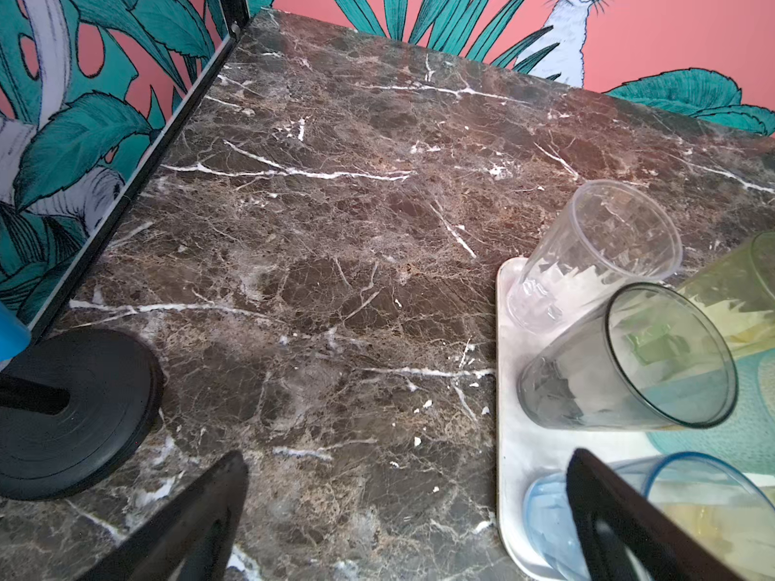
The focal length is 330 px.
<question>How far do the arm's fingertips sit from the black round stand at column 63, row 417?</question>
<answer>11.3 inches</answer>
<question>fingers to the tray at column 511, row 402 how far</question>
<answer>9.6 inches</answer>
